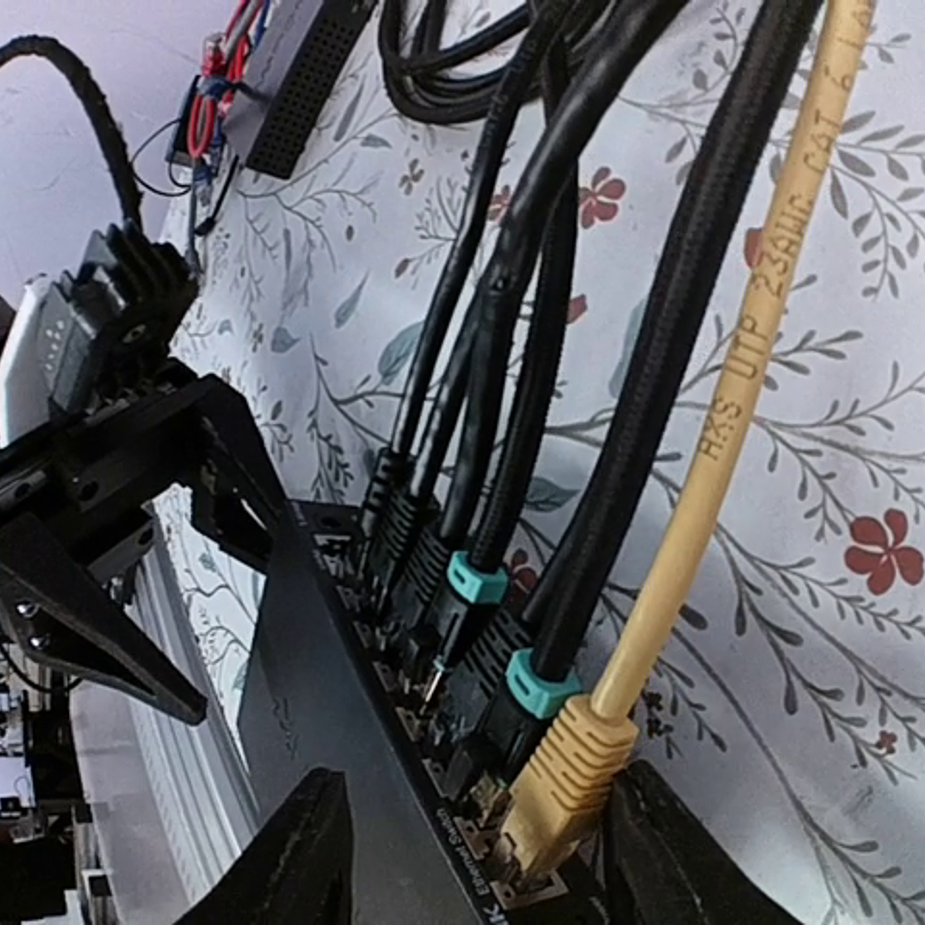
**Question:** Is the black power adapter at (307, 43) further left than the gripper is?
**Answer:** yes

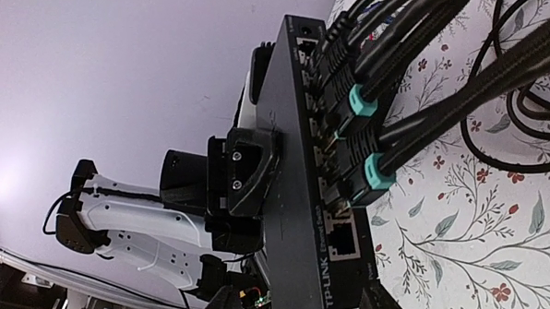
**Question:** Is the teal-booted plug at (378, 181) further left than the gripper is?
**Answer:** no

